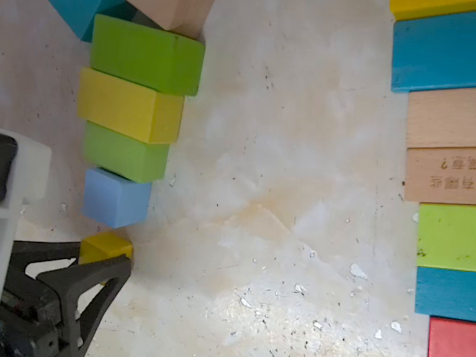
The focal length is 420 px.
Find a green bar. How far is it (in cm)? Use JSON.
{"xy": [141, 54], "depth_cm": 24.0}
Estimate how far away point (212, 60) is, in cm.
25.5
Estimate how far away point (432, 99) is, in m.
0.196
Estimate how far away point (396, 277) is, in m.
0.232
